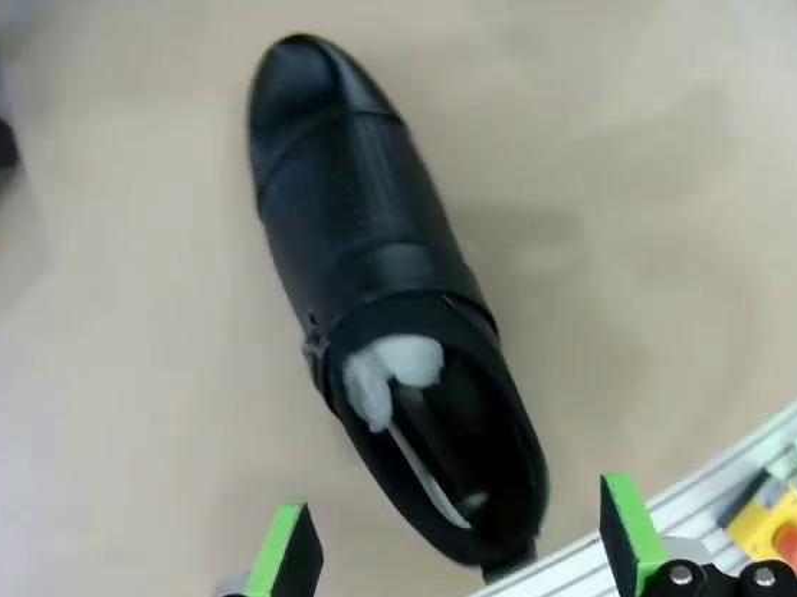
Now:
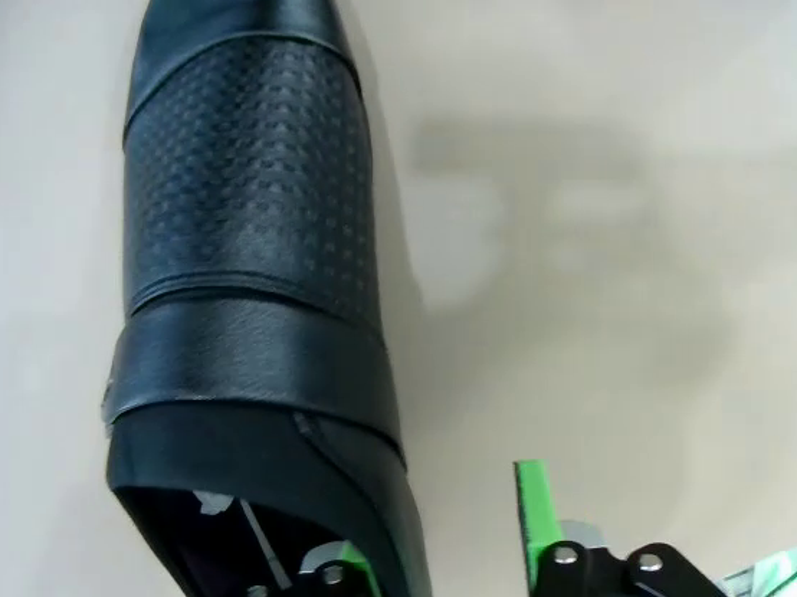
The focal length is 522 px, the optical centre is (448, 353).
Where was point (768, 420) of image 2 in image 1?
[740, 293]
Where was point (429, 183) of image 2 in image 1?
[462, 190]
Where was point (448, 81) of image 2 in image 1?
[456, 125]
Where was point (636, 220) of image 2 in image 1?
[598, 180]
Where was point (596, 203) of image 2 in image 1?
[569, 176]
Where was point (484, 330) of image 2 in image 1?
[522, 275]
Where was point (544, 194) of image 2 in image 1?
[535, 179]
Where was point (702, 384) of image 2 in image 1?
[680, 277]
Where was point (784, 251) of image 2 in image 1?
[704, 171]
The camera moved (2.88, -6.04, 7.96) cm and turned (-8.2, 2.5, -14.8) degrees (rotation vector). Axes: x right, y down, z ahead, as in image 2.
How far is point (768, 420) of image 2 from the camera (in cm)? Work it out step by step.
Match in image 1: (740, 293)
Lens distortion: too large to triangulate
Depth ≈ 19.8 cm
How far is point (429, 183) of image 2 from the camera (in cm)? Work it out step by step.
Match in image 1: (462, 190)
Lens distortion: small
Corrected for the turn = (462, 190) rotated by (8.2, -2.5, 14.8) degrees = (493, 112)
Disparity in y = 112 - 183 = -71 px
Pixels from centre = 112 - 353 = -241 px
Depth = (focal length * move down - pixels from centre * move ahead) / disparity = (522 * (-6.04) - (-241) * 7.96) / (-71) = (-3152.88 - (-1918.36)) / (-71) = -1234.52 / (-71) = 17.4 cm
